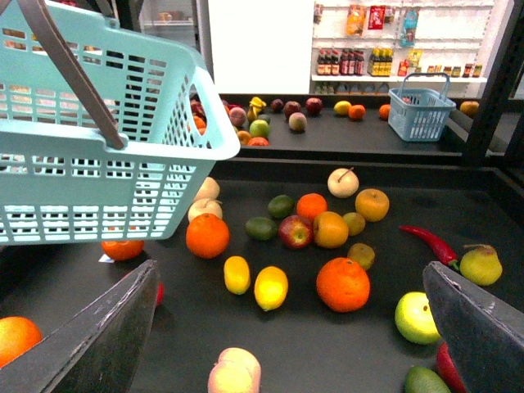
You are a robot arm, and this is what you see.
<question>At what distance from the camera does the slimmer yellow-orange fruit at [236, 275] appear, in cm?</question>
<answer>approximately 64.4 cm</answer>
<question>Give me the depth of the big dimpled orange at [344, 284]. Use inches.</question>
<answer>approximately 22.9 in</answer>
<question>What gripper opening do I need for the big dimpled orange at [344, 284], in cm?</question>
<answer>approximately 10.2 cm</answer>
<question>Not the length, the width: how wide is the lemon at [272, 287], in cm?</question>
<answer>approximately 6.6 cm</answer>
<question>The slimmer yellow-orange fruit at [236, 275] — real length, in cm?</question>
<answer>approximately 7.8 cm</answer>
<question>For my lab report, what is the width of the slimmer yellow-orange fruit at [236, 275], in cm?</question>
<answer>approximately 5.3 cm</answer>
